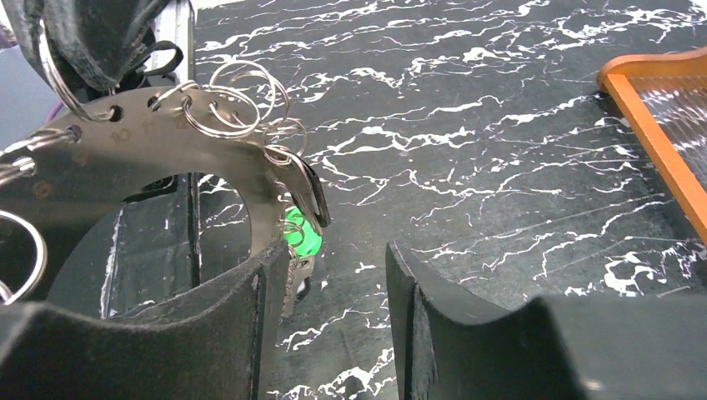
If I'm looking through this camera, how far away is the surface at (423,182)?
around 34.2 cm

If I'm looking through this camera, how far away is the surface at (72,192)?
around 18.7 cm

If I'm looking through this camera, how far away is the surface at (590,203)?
around 32.0 cm

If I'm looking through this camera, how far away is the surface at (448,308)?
around 7.3 cm

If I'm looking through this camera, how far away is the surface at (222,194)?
around 34.5 cm

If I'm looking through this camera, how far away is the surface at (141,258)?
around 30.9 cm

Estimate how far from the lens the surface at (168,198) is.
around 34.7 cm

